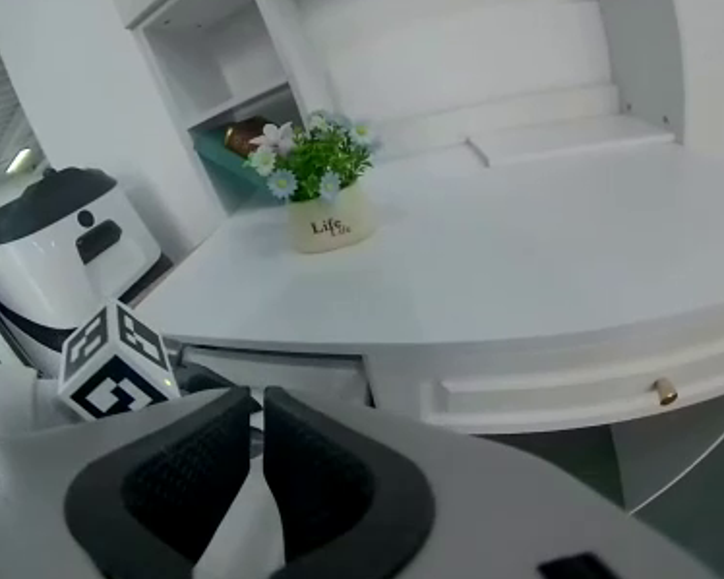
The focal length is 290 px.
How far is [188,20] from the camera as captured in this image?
40.4 centimetres

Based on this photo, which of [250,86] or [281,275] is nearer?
[281,275]

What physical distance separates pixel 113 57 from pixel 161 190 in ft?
1.668

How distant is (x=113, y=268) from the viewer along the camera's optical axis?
24.97 inches

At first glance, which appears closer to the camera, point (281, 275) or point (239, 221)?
point (281, 275)

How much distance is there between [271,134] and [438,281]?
294 mm

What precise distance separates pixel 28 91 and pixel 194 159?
1.241 metres

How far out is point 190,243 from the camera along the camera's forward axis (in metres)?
0.968

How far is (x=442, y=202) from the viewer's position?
444 mm

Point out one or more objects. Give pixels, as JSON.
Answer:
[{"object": "knob", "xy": [663, 392]}]

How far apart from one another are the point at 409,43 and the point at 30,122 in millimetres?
1691

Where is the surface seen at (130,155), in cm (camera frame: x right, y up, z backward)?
(-80.6, 48.2, -76.1)

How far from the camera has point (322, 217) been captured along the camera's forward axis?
37.5cm

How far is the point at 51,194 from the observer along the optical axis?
0.452 metres

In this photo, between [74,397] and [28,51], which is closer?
[74,397]

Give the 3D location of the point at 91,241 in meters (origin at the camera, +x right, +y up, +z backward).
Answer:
(-0.718, 0.117, -0.563)

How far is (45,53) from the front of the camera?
1.551 feet

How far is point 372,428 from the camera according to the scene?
86 millimetres
